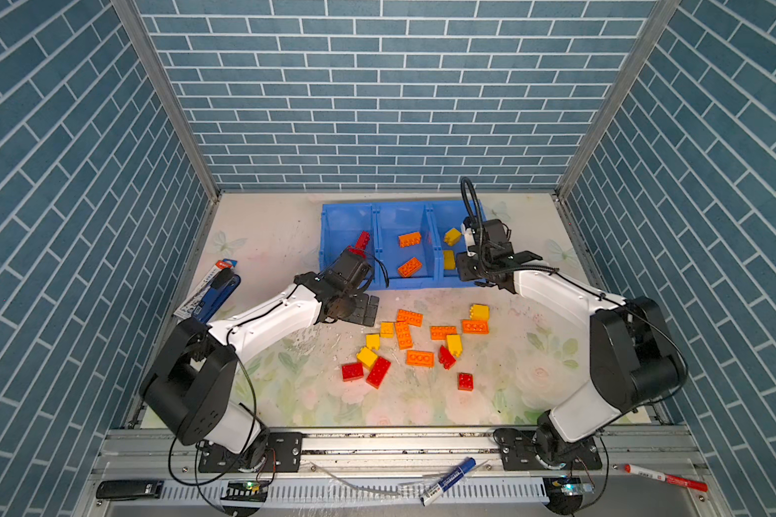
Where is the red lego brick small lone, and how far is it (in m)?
(464, 381), 0.836 m
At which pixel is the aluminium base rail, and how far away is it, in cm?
(343, 472), 73.9 cm
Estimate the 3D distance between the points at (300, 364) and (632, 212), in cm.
92.7
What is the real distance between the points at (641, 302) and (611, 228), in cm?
63.5
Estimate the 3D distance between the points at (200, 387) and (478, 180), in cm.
104.9
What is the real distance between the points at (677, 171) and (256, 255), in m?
1.074
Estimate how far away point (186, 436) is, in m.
0.436
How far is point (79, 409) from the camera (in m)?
0.703
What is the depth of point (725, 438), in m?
0.708
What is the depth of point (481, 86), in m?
0.988
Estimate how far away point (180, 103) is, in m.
1.021
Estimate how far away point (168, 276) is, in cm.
102.1
